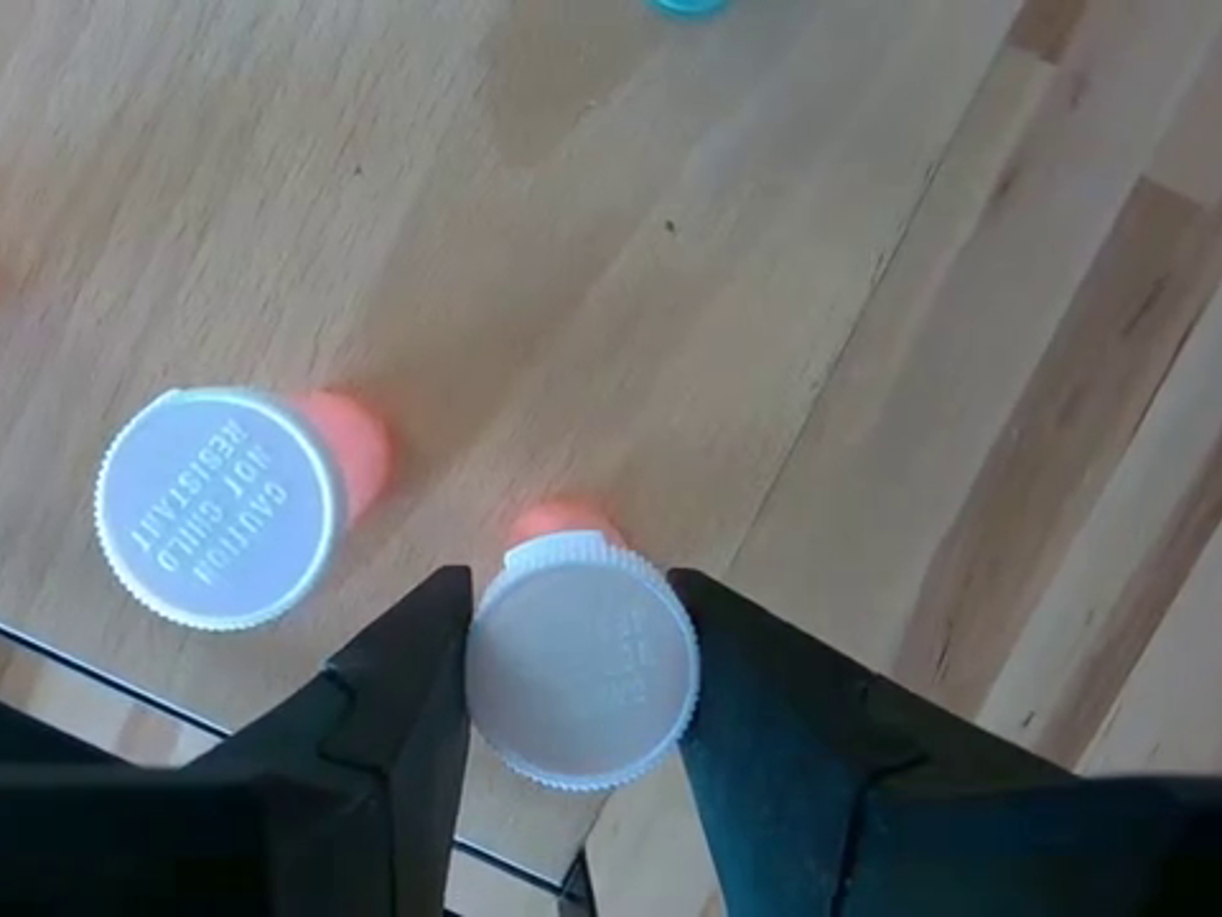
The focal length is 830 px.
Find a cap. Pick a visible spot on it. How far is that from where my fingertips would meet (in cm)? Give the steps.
Where the fingertips would meet: at (583, 609), depth ≈ 11.0 cm
Cap: at (584, 648), depth ≈ 9.0 cm
Forward = object depth - fingertip depth = 9.0 - 11.0 = -2.0 cm
Right of the fingertips ≈ -0.2 cm
Down from the fingertips ≈ 0.1 cm
Total distance = √(forward² + right² + down²) = √((-2.0)² + (-0.2)² + 0.1²) = 2.0 cm
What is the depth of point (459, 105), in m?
0.138
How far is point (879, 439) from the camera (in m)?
0.292
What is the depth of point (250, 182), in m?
0.140
